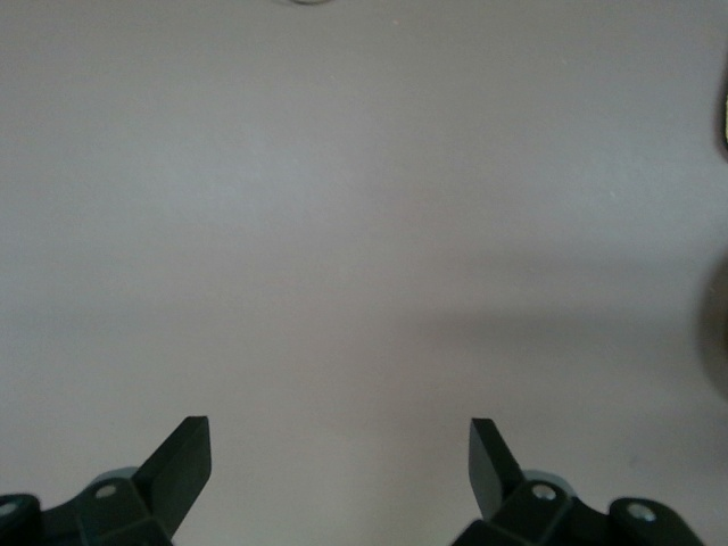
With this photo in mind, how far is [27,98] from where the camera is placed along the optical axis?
594mm

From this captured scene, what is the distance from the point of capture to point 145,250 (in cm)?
61.6

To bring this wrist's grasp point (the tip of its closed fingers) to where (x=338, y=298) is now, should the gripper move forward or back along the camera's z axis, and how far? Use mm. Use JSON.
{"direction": "forward", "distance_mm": 446}

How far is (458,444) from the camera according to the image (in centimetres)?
63.2

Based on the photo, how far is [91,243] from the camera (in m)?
0.618

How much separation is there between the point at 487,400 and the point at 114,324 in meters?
0.546

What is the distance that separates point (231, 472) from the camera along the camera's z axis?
657mm

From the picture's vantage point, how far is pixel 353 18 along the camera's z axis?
0.559 m

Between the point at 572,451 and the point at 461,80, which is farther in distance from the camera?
the point at 572,451

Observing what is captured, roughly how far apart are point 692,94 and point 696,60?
4.0 cm

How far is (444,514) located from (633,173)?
21.43 inches

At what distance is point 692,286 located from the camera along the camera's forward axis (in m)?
0.584

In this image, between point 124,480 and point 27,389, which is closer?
point 124,480

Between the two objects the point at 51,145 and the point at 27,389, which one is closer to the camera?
the point at 51,145

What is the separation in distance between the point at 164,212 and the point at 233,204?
0.099m

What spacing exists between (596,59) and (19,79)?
2.489 feet

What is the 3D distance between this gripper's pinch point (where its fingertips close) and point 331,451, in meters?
0.518

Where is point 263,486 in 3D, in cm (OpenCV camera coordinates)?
(-15.6, 31.2, 65.7)

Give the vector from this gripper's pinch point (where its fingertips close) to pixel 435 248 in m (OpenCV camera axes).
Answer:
(0.101, -0.102, 0.429)

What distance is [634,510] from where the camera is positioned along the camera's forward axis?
9.6cm

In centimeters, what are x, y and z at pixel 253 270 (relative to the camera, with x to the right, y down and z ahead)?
(-15.9, -1.1, 61.1)

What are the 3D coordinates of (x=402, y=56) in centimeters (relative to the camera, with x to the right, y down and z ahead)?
(4.4, -28.4, 56.1)

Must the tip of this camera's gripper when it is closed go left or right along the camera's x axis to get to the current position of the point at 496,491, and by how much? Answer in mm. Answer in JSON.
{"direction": "right", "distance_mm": 45}

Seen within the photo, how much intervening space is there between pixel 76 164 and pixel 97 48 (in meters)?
0.156

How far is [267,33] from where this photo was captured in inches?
22.30

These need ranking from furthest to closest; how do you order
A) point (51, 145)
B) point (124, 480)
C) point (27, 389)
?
point (27, 389) → point (51, 145) → point (124, 480)

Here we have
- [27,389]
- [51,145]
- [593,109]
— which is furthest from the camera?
[27,389]
